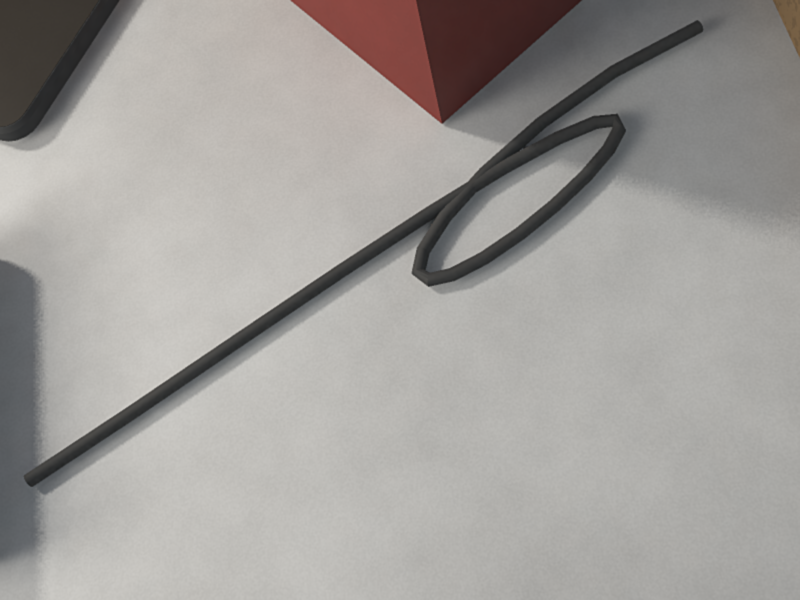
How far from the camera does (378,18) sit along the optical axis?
0.27m

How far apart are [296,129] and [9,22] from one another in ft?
0.42

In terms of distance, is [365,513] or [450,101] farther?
[450,101]

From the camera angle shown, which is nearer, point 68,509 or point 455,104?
point 68,509

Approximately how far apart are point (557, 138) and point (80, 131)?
17.2 cm

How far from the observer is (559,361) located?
25.3cm

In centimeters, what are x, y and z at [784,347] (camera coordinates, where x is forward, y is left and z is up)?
(24.4, -10.8, -1.3)

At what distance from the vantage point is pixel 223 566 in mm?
246

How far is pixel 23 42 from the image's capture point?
32.7cm

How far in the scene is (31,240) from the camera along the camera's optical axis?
301 millimetres

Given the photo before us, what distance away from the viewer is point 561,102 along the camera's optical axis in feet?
0.92

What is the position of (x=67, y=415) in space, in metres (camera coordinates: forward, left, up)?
(0.272, 0.105, -0.036)

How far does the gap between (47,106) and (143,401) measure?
12.7 centimetres

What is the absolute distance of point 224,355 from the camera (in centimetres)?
26.8

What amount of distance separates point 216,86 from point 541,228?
0.13 meters

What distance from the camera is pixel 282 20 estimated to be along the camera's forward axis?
0.32 meters

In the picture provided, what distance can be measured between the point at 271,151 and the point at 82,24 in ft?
0.31

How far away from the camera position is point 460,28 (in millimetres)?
260

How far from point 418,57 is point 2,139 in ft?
0.53

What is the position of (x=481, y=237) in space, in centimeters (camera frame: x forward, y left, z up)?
(27.3, -2.6, 2.0)

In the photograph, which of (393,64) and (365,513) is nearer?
(365,513)
